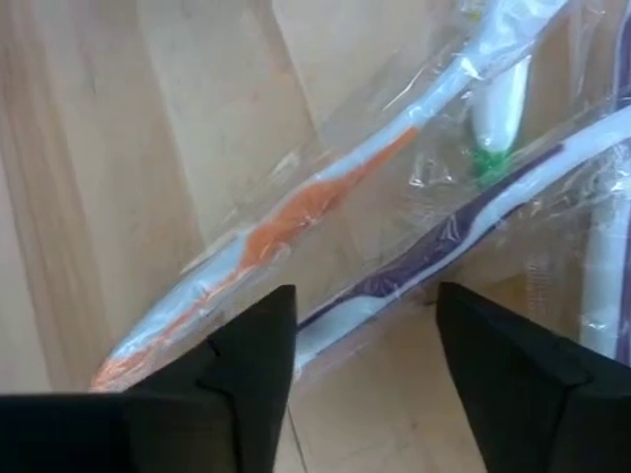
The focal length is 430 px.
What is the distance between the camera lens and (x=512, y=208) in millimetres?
89

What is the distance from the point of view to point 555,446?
0.061 meters

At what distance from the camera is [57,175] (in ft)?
0.417

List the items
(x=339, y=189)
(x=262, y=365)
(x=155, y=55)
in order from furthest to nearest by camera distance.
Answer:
(x=155, y=55), (x=339, y=189), (x=262, y=365)

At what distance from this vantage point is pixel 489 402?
8.1 cm

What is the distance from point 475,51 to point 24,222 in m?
0.133

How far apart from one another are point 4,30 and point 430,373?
0.161 meters

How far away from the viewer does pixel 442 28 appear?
9.3 cm

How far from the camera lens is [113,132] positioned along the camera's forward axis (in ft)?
0.395

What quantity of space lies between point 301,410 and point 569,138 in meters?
0.080

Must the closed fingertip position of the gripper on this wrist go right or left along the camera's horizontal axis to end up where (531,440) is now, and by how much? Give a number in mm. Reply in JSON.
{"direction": "right", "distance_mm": 18}

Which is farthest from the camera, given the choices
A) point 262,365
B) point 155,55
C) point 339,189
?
point 155,55

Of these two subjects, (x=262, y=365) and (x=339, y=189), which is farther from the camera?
(x=339, y=189)

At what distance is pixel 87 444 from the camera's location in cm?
3.7

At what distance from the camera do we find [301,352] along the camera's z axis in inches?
3.71

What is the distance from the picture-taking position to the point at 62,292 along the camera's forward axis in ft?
0.408

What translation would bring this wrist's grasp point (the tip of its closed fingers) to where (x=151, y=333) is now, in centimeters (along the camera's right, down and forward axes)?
(-5.7, 0.7, 0.1)

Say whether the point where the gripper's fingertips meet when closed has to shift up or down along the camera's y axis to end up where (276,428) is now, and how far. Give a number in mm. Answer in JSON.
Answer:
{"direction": "down", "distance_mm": 21}

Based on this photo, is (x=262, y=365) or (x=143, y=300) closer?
(x=262, y=365)

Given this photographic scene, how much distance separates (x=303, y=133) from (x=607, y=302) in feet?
0.238

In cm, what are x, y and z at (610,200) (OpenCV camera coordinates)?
(5.9, -0.7, 8.2)

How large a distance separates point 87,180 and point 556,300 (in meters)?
0.123

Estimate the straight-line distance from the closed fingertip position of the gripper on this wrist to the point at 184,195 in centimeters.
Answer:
5.7

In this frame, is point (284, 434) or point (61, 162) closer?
point (284, 434)

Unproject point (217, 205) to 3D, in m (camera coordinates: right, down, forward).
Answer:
(-0.024, -0.008, 0.106)

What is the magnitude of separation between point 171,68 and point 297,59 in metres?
0.036

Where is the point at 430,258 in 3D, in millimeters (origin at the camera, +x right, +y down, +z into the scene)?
(25, 5, 92)
